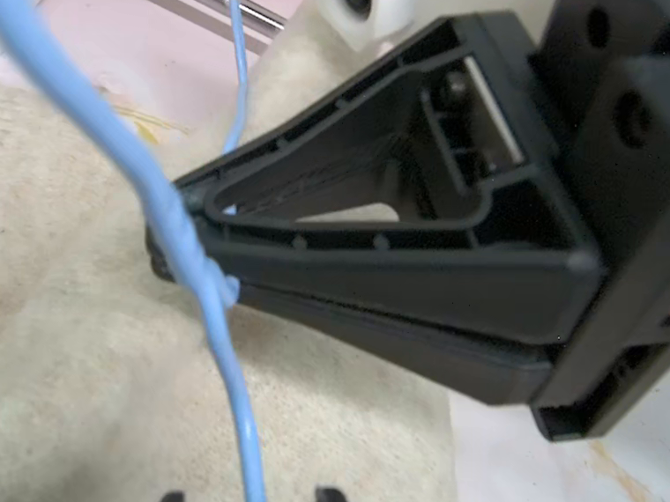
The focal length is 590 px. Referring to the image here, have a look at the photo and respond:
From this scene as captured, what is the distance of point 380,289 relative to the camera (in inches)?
4.24

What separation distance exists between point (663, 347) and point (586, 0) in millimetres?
59

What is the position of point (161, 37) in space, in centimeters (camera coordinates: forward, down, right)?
(36.8, -13.3, -11.6)

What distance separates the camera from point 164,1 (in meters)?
0.392

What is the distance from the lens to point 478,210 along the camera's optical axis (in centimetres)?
10.3

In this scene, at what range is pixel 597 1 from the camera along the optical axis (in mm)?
99

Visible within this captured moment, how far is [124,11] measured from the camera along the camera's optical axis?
36.4 cm

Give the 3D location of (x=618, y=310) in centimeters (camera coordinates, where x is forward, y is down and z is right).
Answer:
(10.0, 0.8, 4.2)

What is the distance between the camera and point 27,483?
13.1cm

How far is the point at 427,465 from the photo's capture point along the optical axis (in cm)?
14.7

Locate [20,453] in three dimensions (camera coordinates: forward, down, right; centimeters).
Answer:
(13.1, 4.3, -7.2)

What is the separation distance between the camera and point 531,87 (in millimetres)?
116

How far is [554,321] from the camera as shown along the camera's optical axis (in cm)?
10.0

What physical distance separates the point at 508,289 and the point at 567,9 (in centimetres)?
4.8
